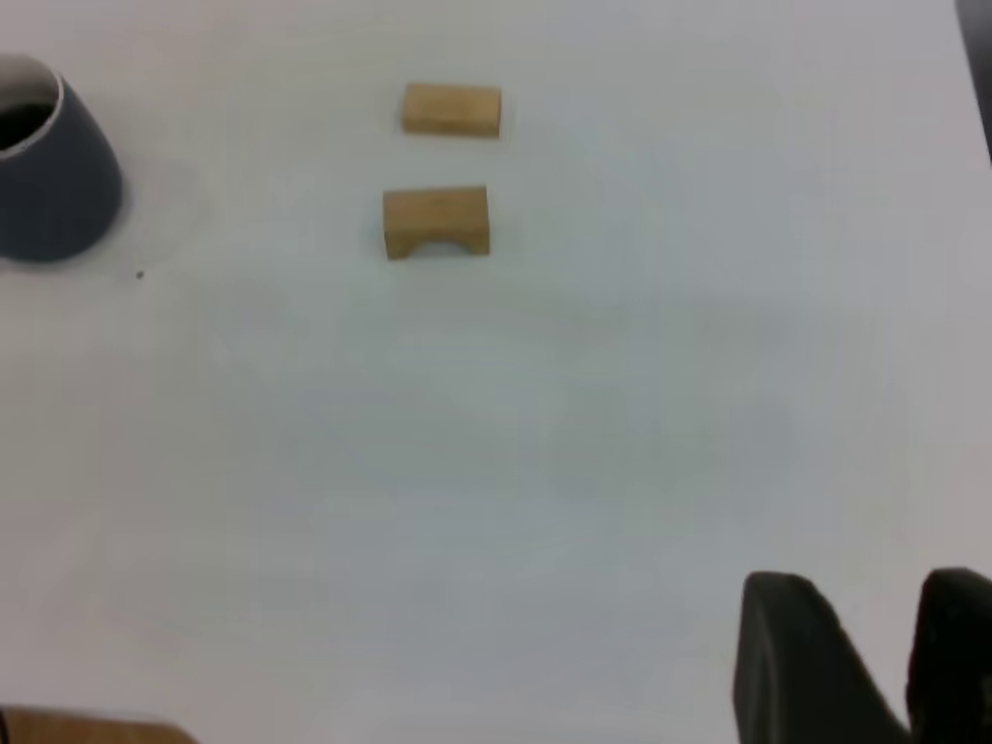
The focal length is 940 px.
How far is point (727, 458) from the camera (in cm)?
53.4
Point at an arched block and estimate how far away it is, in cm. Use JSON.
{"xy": [436, 222], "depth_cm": 57.2}
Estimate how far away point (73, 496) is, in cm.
51.6
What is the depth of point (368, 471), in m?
0.526
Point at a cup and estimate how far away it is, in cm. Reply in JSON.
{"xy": [47, 180], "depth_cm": 54.5}
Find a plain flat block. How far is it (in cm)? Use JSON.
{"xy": [451, 110], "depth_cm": 64.1}
